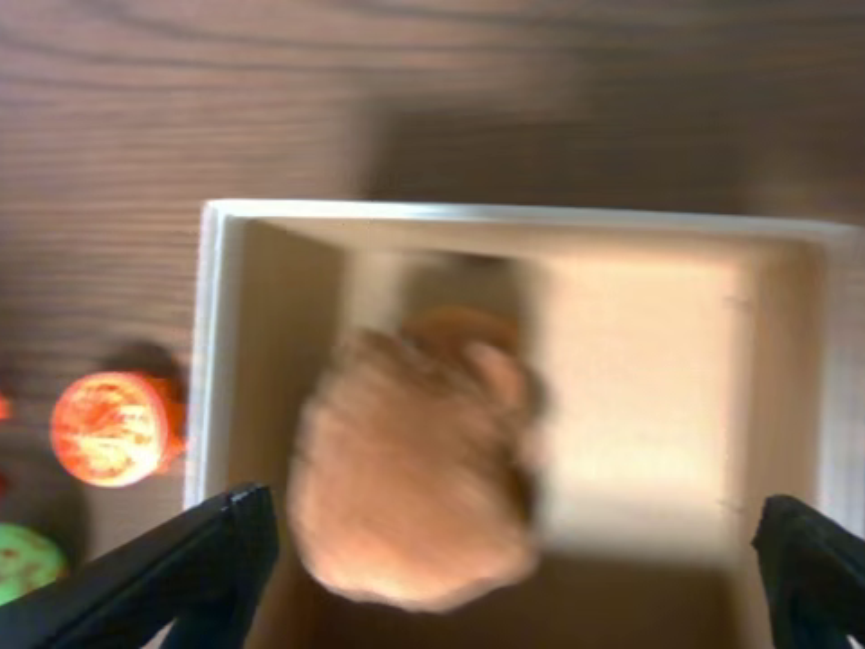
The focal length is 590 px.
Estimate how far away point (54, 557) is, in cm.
28.1
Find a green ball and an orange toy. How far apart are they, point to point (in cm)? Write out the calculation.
Green ball: pixel (2, 559), depth ≈ 25.9 cm
Orange toy: pixel (118, 415), depth ≈ 26.3 cm
Gap in the image plane ≈ 8.0 cm
Depth gap = 26.3 - 25.9 = 0.4 cm
Distance = sqrt(gap in the image plane^2 + depth gap^2) = sqrt(8.0^2 + 0.4^2) = 8.0 cm
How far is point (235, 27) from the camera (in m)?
0.288
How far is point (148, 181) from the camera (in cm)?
29.2
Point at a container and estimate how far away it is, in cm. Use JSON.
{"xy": [691, 312], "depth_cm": 25.9}
